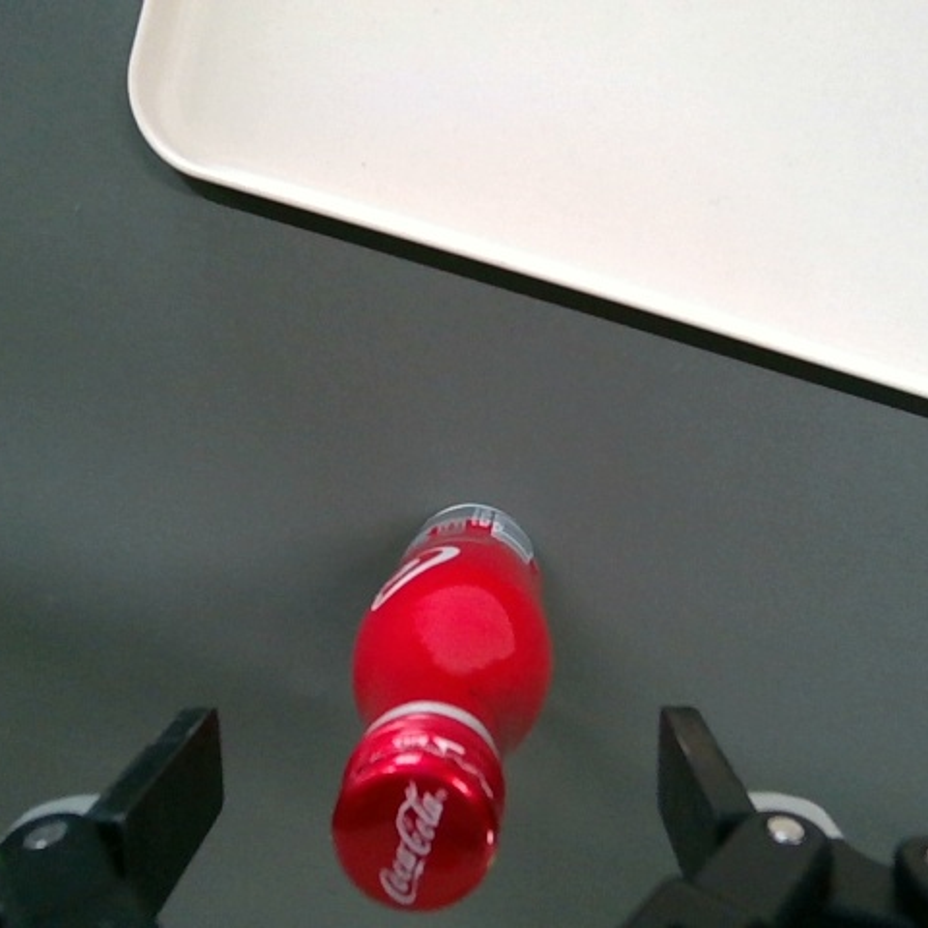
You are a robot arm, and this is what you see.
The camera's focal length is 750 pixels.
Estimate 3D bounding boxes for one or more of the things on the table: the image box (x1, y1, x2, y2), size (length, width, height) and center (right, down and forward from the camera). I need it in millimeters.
1. red coca-cola bottle: [333, 505, 551, 911]; [46, 40, 183]; [-1, 43, 209] mm

